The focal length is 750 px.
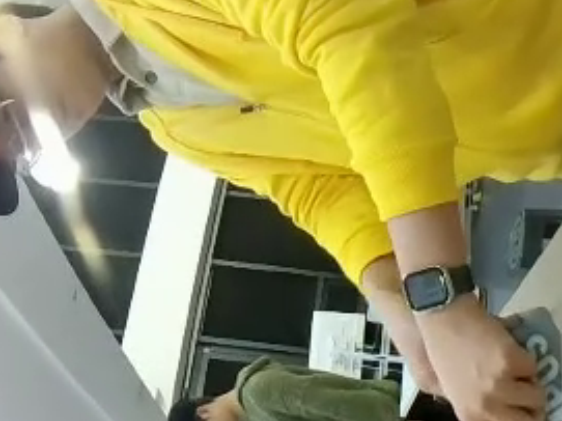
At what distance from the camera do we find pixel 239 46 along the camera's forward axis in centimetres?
78.8

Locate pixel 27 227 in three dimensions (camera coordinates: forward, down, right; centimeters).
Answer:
(360.0, 5.7, -125.9)

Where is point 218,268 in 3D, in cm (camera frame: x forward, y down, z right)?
(674.8, 51.2, -56.5)

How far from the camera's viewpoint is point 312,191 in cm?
97.7

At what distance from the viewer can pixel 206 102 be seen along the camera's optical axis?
893 mm

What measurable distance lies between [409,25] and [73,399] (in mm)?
3983

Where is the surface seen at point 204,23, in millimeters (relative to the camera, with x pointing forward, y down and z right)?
(783, -198, -85)

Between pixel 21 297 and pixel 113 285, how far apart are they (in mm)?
2703

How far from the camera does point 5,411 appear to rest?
130.10 inches

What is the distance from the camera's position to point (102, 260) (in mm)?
6194

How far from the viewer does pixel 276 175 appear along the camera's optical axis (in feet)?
3.23

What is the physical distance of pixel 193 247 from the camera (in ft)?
20.69

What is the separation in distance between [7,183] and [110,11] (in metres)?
0.25

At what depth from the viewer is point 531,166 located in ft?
2.85

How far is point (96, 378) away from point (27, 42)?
13.201ft

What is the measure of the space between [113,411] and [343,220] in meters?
4.33

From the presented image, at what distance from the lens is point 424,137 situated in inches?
25.13

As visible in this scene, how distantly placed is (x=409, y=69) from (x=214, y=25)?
0.787ft
